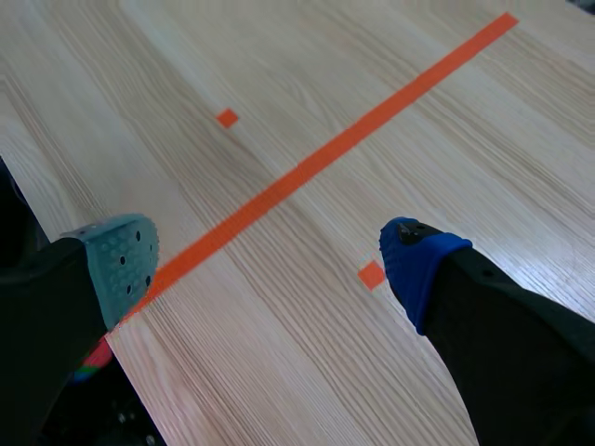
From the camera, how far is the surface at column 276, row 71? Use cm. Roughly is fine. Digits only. 40
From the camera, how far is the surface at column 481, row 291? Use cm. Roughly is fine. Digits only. 8
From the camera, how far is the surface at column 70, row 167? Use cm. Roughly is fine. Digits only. 37
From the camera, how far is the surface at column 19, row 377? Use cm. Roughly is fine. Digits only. 7
